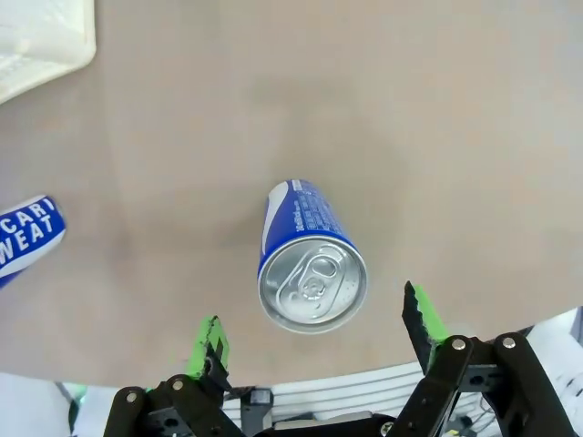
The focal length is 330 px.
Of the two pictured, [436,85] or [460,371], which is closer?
[460,371]

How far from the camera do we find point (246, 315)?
0.988 feet

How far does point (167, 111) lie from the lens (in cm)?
23.7

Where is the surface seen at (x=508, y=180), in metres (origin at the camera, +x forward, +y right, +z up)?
(0.278, 0.210, 0.052)

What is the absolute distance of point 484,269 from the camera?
0.308m

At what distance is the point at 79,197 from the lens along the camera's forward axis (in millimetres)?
252

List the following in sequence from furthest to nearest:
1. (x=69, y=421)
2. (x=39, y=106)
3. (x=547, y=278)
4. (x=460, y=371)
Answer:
(x=69, y=421), (x=547, y=278), (x=39, y=106), (x=460, y=371)

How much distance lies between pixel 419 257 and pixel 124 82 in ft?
1.000

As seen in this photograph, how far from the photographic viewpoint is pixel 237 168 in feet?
0.845

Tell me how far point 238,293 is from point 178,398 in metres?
0.205

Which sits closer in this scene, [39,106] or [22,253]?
[22,253]

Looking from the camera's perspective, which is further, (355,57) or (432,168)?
(432,168)

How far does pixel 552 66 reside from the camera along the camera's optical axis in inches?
9.45

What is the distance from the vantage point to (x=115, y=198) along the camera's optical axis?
256mm

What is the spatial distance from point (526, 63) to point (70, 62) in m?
0.421

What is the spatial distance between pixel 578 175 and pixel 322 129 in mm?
314

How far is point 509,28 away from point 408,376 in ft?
1.797

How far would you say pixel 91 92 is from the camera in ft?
0.736

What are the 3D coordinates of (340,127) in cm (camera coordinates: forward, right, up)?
(25.3, 3.4, 8.4)

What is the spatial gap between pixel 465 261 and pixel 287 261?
237 mm

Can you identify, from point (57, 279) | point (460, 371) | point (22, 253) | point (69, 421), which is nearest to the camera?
point (460, 371)

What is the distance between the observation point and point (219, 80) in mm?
234

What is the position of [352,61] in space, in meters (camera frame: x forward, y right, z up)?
(0.236, 0.043, 0.137)
